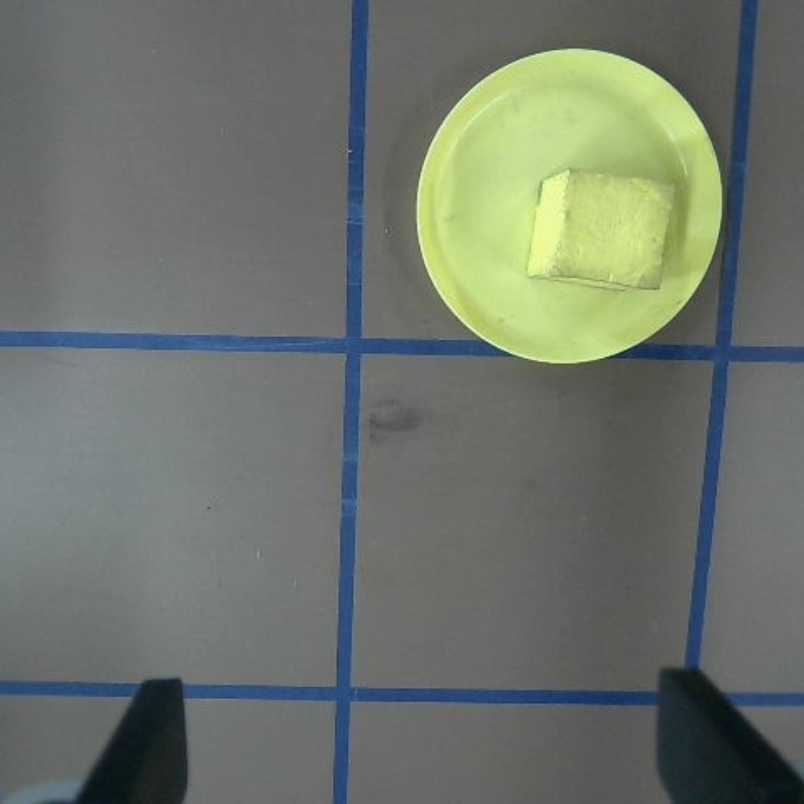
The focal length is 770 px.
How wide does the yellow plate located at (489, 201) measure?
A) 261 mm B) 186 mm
B

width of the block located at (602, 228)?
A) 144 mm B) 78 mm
B

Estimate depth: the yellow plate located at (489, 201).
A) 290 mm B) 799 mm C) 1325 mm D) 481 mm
D

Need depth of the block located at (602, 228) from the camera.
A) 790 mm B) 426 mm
B

